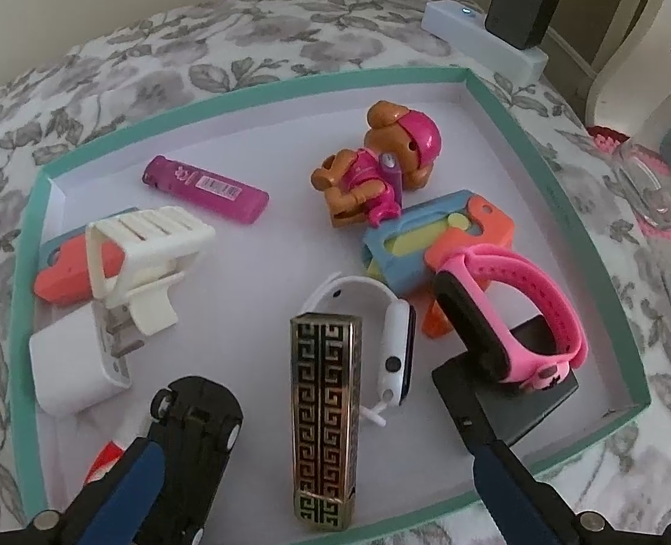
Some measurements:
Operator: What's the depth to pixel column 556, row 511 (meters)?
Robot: around 0.061 m
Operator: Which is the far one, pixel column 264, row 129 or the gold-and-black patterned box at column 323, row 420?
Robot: pixel column 264, row 129
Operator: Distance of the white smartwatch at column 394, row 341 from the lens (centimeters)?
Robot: around 12.9 cm
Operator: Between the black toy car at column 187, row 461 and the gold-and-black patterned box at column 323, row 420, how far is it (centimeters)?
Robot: around 5.5 cm
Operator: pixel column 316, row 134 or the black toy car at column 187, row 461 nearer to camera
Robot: the black toy car at column 187, row 461
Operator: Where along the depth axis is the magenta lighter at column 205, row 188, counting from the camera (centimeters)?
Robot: around 18.9 cm
